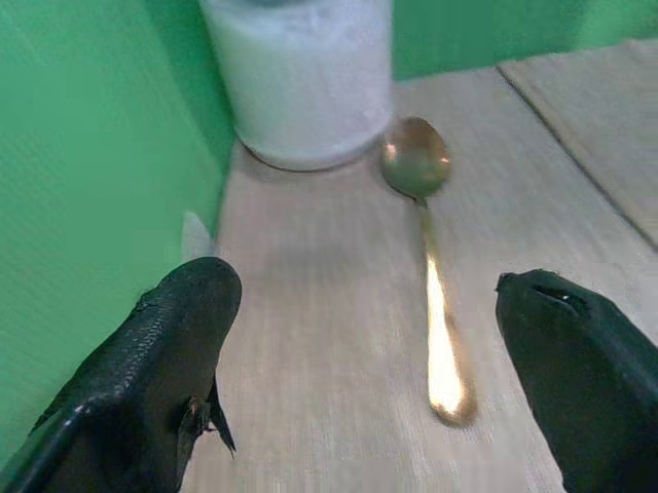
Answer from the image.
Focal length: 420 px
Which one is deeper in the image, the spot at pixel (x=312, y=135) or the spot at pixel (x=113, y=340)?
spot at pixel (x=312, y=135)
How much deeper does the spot at pixel (x=471, y=395) sit in the image than the spot at pixel (x=96, y=95)? (in centimetres) Roughly is fine. Digits only.
3
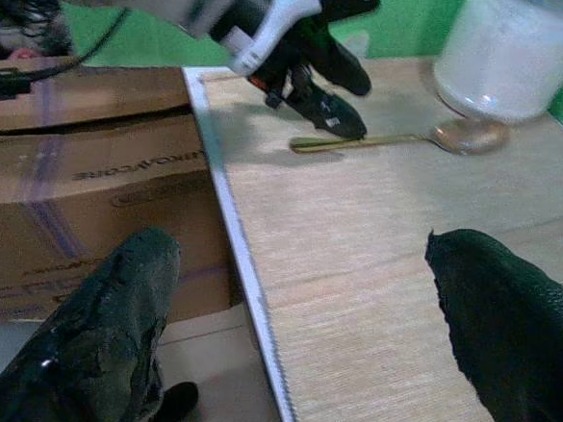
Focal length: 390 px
Which one is deeper in the image, the spot at pixel (x=473, y=363) or the spot at pixel (x=250, y=70)?
spot at pixel (x=250, y=70)
How much deeper does the spot at pixel (x=411, y=57) sit in the image than the spot at pixel (x=292, y=259)? (in centimetres) Roughly is fine. Digits only.
15
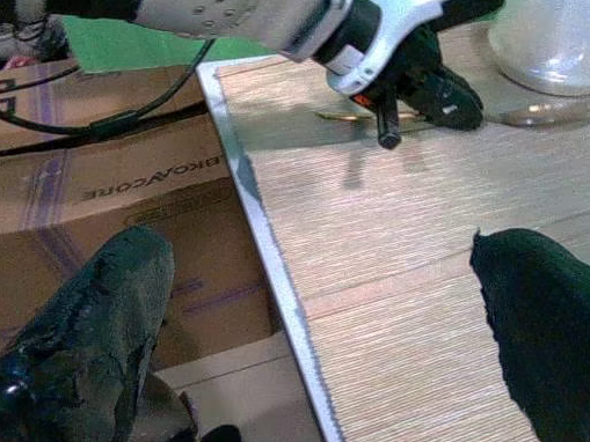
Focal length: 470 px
Which one is deeper in the image, the spot at pixel (x=559, y=315) or the spot at pixel (x=297, y=210)?
spot at pixel (x=297, y=210)
How much deeper does the spot at pixel (x=52, y=238) sit in the image than the spot at pixel (x=410, y=2)? (in centimetres) Roughly is fine. Digits only.
28
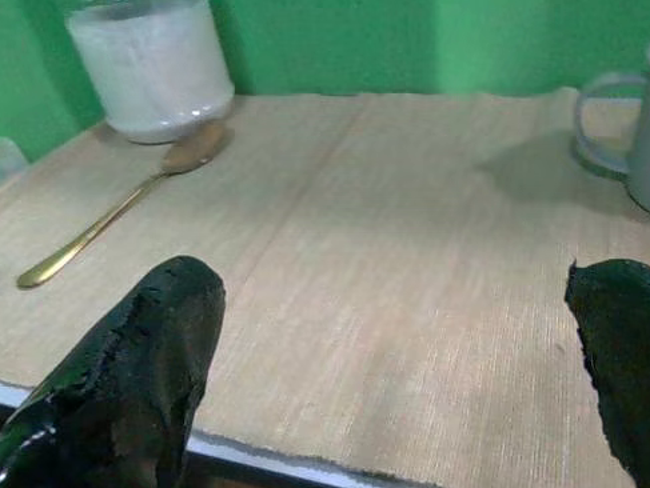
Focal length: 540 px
Which one is deeper in the image, the spot at pixel (x=346, y=418) or the spot at pixel (x=591, y=230)?
spot at pixel (x=591, y=230)
How much deeper does the spot at pixel (x=399, y=143) sit in the image than the spot at pixel (x=579, y=228)? (in centimetres) Roughly is fine. Digits only.
10
